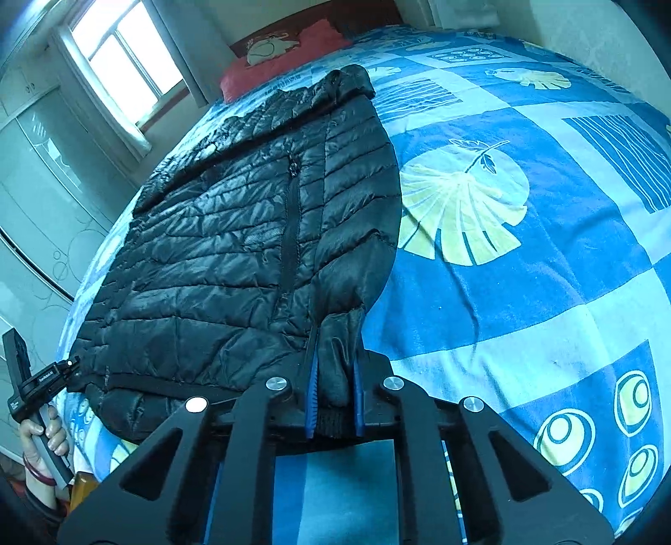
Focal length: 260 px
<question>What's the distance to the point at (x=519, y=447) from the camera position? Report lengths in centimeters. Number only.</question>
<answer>4.5</answer>
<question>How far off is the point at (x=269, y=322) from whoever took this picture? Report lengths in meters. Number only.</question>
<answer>0.174</answer>
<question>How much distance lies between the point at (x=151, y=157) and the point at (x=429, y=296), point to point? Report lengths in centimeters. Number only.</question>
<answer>274.2</answer>
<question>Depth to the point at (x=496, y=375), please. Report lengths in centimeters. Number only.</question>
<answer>10.9</answer>
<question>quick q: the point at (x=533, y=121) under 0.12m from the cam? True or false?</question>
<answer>False</answer>
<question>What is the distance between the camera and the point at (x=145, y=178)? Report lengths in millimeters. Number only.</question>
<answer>2003</answer>
